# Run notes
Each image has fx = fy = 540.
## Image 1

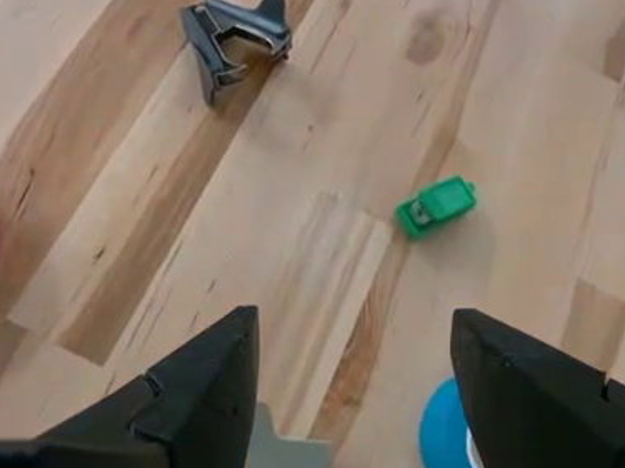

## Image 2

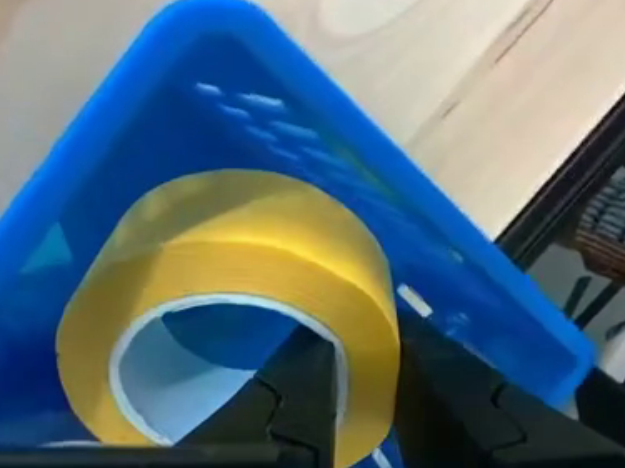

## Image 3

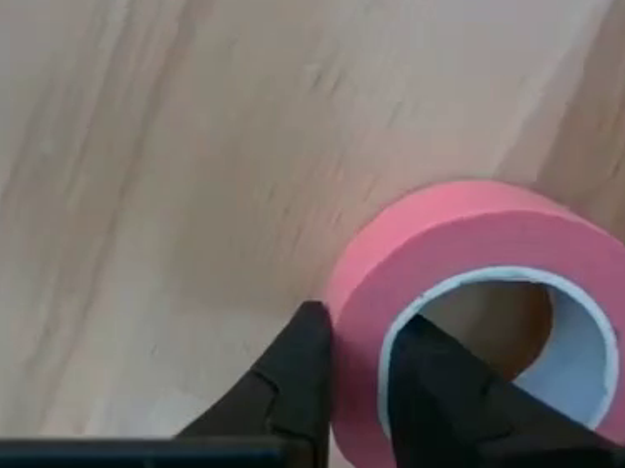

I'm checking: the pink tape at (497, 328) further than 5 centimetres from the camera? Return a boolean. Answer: true
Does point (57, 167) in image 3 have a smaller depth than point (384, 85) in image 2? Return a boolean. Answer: true
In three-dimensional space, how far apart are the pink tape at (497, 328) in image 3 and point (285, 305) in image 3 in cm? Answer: about 4.8 centimetres
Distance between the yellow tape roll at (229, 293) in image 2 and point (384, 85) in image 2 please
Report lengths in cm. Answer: about 7.5 centimetres
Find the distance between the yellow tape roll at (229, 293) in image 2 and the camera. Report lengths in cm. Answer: about 8.9 centimetres
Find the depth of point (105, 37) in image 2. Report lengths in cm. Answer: about 11.0 centimetres
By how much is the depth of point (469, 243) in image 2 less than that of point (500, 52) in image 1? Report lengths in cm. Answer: 20.3 centimetres
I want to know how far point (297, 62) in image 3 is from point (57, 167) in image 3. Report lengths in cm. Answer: about 5.0 centimetres
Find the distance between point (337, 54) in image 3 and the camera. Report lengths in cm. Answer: about 10.2 centimetres
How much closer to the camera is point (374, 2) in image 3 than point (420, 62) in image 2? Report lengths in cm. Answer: 3.8 centimetres
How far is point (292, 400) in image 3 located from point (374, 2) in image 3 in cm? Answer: about 7.3 centimetres
